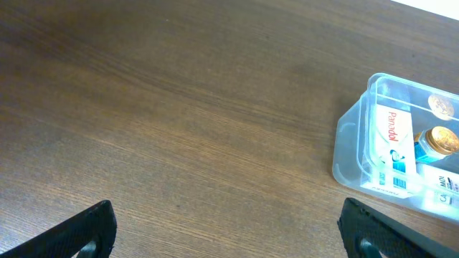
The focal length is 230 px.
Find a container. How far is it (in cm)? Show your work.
Pixel: (394, 113)
Edges: (389, 200), (427, 86)
Span in the image = sqrt((427 - 389)**2 + (200 - 86)**2) = 120 px
Physical span ~ 15.8 cm
Distance = focal length * physical span / span in the image = 230 * 15.8 / 120 = 30.3 cm
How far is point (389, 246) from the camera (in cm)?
6.8
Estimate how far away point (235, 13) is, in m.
0.451
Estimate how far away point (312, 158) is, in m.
0.341
